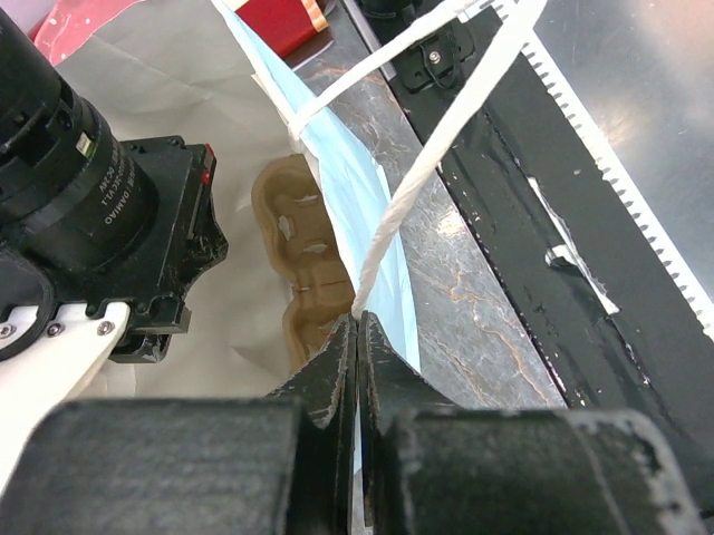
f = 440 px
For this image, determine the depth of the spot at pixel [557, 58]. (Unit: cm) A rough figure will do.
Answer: Roughly 37cm from the viewpoint.
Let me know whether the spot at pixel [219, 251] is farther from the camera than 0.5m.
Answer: No
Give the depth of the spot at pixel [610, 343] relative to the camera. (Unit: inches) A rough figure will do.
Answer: Estimated at 14in.
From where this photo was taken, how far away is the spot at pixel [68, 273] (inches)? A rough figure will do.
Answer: That's 6in.
